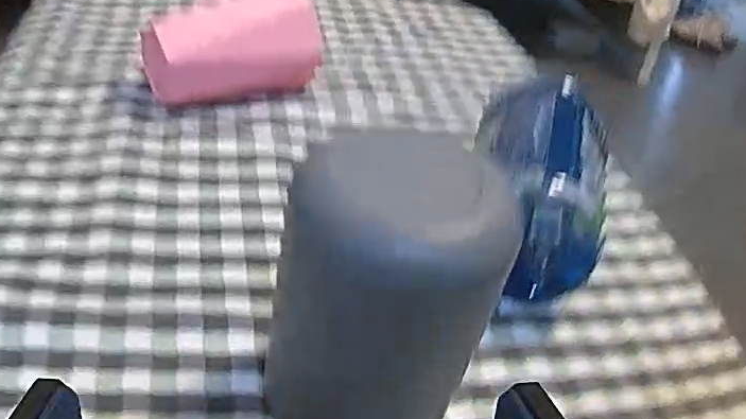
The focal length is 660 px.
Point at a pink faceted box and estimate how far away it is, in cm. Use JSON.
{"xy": [242, 45], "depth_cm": 36.5}
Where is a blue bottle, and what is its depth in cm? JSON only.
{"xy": [542, 131], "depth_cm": 27.8}
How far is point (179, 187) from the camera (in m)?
0.325
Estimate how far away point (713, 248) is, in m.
1.153
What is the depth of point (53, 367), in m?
0.234
